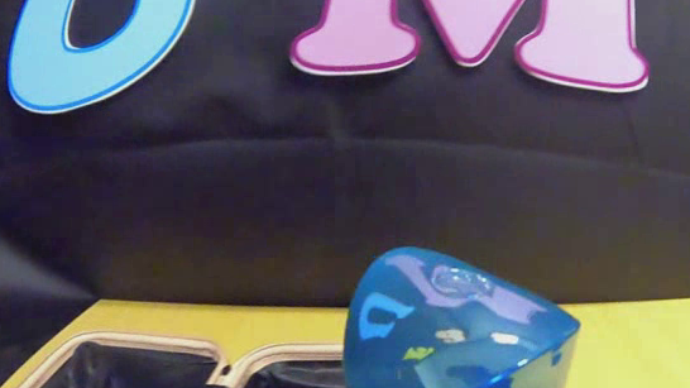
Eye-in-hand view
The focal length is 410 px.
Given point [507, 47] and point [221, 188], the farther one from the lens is point [221, 188].
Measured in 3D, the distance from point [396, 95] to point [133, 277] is 490 millimetres.
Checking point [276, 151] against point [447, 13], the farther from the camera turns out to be point [276, 151].
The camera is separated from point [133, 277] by 577 millimetres.
